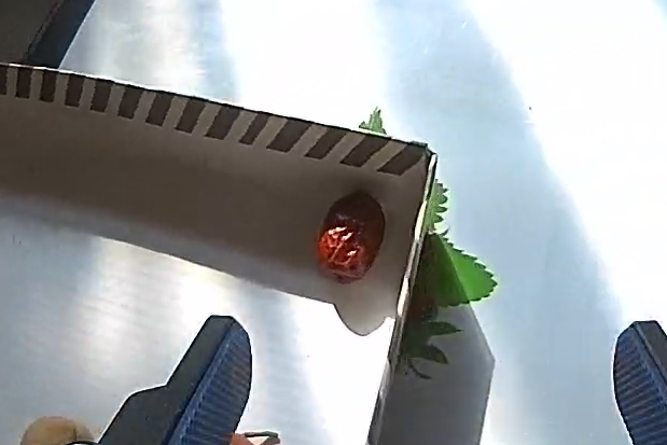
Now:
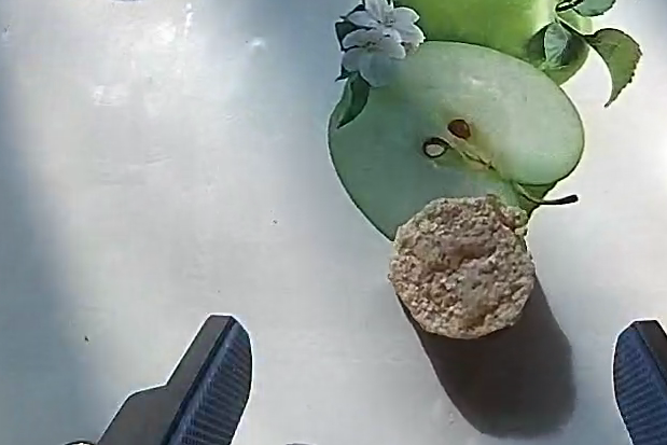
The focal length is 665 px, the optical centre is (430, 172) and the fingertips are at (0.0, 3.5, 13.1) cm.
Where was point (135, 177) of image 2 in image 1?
[557, 35]
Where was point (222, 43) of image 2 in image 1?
out of view
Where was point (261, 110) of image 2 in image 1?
[630, 13]
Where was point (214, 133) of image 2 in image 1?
[604, 21]
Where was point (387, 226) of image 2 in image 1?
out of view
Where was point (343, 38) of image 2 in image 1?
out of view
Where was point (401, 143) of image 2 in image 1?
out of view
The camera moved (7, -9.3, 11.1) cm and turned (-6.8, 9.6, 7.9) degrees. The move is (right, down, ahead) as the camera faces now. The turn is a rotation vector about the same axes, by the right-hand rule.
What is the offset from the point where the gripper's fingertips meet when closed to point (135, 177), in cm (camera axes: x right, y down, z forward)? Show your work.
Match in image 1: (557, 35)
Lens distortion: too large to triangulate
Depth by eye ≈ 15.0 cm
Right of the camera ≈ -7.2 cm
Down from the camera ≈ 0.1 cm
Offset = (right, down, depth) − fingertips = (-7.2, 0.1, 15.0) − (0.0, 3.5, 13.1) = (-7.2, -3.4, 1.9) cm
If I closed now, would that point be between the fingertips? no
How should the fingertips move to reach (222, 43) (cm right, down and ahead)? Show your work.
Match in image 1: out of view, so can't triangulate
Depth by eye ≈ 16.5 cm
Right of the camera ≈ -5.4 cm
Down from the camera ≈ -3.4 cm
Offset = (right, down, depth) − fingertips = (-5.4, -3.4, 16.5) − (0.0, 3.5, 13.1) = (-5.4, -6.9, 3.4) cm
If I closed now, would that point be between the fingertips? no
